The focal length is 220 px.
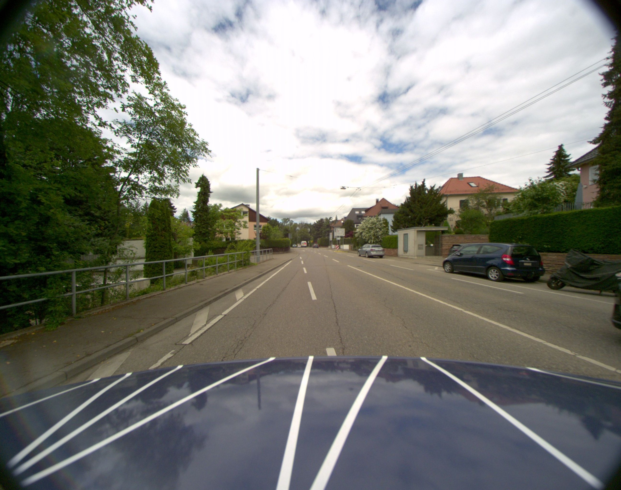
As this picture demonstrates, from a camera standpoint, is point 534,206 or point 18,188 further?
point 534,206

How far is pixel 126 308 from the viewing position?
5700 mm

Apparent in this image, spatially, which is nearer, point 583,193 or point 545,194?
point 545,194

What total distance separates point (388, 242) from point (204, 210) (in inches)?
955

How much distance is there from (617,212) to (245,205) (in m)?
42.2

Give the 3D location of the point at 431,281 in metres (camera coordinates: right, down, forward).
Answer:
(5.27, 1.49, 9.57)

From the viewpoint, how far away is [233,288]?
8.33 m

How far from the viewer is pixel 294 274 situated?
12.4 meters

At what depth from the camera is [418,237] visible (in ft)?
69.1

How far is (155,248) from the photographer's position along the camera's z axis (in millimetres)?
14920

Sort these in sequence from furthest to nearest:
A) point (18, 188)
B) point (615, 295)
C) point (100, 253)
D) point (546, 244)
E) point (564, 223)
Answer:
point (546, 244), point (564, 223), point (615, 295), point (100, 253), point (18, 188)

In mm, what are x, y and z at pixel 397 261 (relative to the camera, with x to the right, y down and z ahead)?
(8005, 1286, 20346)

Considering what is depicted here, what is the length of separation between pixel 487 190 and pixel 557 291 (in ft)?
81.7

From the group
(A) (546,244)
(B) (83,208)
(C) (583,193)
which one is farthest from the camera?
(C) (583,193)

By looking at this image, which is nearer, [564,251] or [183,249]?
[564,251]

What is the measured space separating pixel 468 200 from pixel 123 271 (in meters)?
32.3

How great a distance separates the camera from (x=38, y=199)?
13.1ft

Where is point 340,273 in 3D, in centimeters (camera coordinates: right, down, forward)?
(160, 145, 1229)

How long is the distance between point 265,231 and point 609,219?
2983 centimetres

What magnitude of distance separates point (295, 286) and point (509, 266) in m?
8.23

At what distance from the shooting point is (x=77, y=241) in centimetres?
478

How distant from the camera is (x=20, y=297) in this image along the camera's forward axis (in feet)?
13.7

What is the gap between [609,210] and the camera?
824cm
